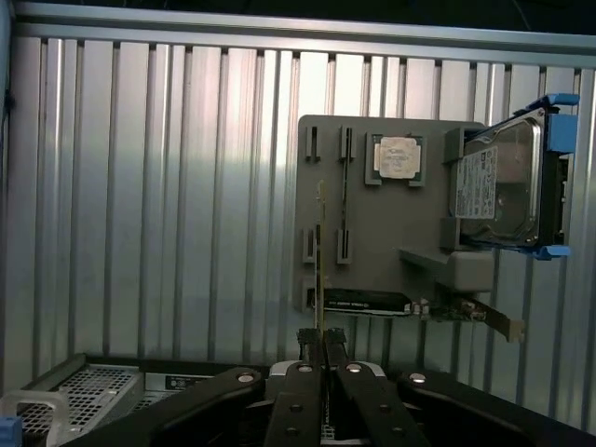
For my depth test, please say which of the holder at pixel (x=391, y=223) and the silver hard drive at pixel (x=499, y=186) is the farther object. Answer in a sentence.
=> Given the holder at pixel (x=391, y=223) and the silver hard drive at pixel (x=499, y=186), the farther one from the lens is the holder.
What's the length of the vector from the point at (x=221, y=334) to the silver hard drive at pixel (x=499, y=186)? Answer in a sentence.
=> The point at (x=221, y=334) and the silver hard drive at pixel (x=499, y=186) sit about 31.6 cm from each other.
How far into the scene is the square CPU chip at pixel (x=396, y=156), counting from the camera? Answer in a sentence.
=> In camera coordinates, the square CPU chip at pixel (x=396, y=156) has a depth of 38.9 cm.
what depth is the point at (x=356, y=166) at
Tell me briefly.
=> The point at (x=356, y=166) is at a depth of 40.0 cm.
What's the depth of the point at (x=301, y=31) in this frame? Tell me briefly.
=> The point at (x=301, y=31) sits 40.7 cm from the camera.
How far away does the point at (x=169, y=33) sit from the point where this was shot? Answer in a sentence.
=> The picture puts the point at (x=169, y=33) at a depth of 40.6 cm.
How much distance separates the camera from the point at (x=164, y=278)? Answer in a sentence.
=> Along the camera's viewing axis, the point at (x=164, y=278) is 41.0 cm out.
